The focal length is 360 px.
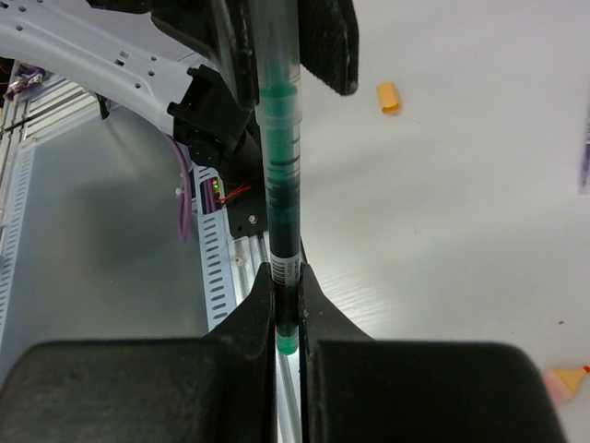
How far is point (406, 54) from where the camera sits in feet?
1.59

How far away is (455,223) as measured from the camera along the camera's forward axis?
373 millimetres

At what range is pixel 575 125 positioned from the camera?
1.220ft

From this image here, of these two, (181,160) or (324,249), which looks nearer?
(324,249)

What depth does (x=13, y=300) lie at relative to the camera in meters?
0.55

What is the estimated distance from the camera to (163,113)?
35.5cm

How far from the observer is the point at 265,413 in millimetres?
60

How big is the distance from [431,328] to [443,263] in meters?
0.07

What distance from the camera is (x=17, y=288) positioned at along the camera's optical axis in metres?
0.55

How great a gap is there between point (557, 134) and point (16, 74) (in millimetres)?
1037

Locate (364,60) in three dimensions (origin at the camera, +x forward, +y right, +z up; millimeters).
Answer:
(506, 100, 228)

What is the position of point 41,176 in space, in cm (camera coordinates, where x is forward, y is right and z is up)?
(65.3, -46.2, 8.3)

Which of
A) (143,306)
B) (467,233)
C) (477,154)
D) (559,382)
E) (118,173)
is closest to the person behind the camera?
(559,382)

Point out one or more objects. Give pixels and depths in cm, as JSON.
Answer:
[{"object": "table", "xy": [460, 185], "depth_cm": 38.8}]

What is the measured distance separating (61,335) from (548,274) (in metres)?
0.58

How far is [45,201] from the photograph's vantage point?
0.62 m

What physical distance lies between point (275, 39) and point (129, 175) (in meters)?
0.57

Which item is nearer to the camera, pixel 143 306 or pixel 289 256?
pixel 289 256
